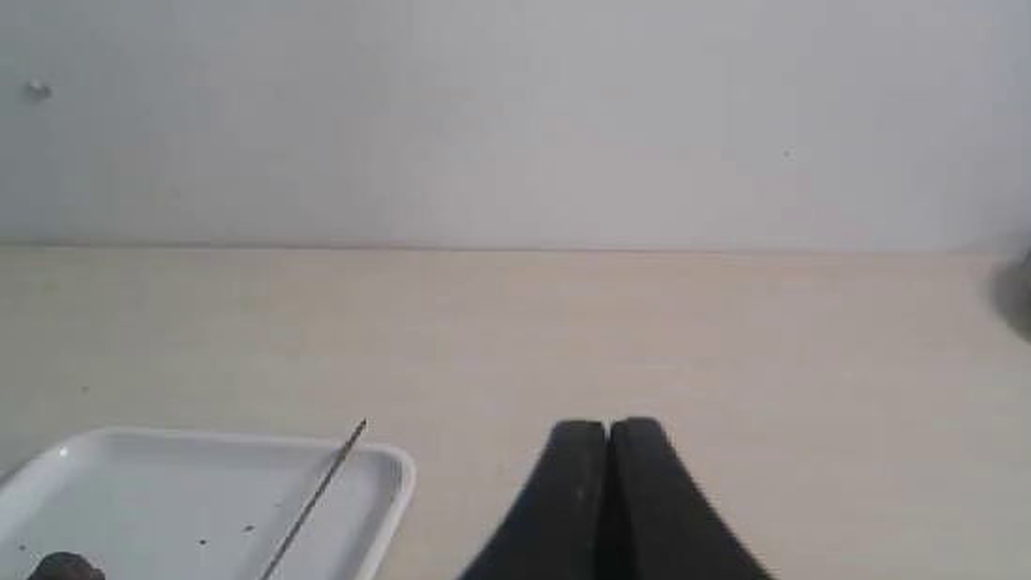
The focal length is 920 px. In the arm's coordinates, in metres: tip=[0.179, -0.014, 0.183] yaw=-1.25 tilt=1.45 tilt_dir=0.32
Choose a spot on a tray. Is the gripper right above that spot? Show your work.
Tray: pixel (367, 539)
Where the gripper would land: below the image
Error right in the image ≈ -0.102 m
Error up in the image ≈ 0.213 m
Image right, in the arm's axes = (cos(yaw), sin(yaw)) = (cos(-1.25), sin(-1.25)) = (0.315, -0.949)
Image up, in the arm's axes = (-sin(yaw), cos(yaw)) = (0.949, 0.315)
Move = error right × image right + error up × image up = -0.102 × (0.315, -0.949) + 0.213 × (0.949, 0.315) = (0.170, 0.164) m
Goal = tip + move = (0.179, -0.014) + (0.170, 0.164) = (0.349, 0.150) m
Distance to move = √(0.170² + 0.164²) = 0.236 m
Lined up (within 0.02 m)? 0.236 ≥ 0.02, so no
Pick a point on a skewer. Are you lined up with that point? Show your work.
Skewer: pixel (276, 556)
Where the gripper would land: below the image
Error right in the image ≈ -0.139 m
Error up in the image ≈ 0.204 m
Image right, in the arm's axes = (cos(yaw), sin(yaw)) = (cos(-1.25), sin(-1.25)) = (0.315, -0.949)
Image up, in the arm's axes = (-sin(yaw), cos(yaw)) = (0.949, 0.315)
Move = error right × image right + error up × image up = -0.139 × (0.315, -0.949) + 0.204 × (0.949, 0.315) = (0.150, 0.196) m
Goal = tip + move = (0.179, -0.014) + (0.150, 0.196) = (0.329, 0.182) m
Distance to move = √(0.150² + 0.196²) = 0.247 m
Lined up (within 0.02 m)? 0.247 ≥ 0.02, so no
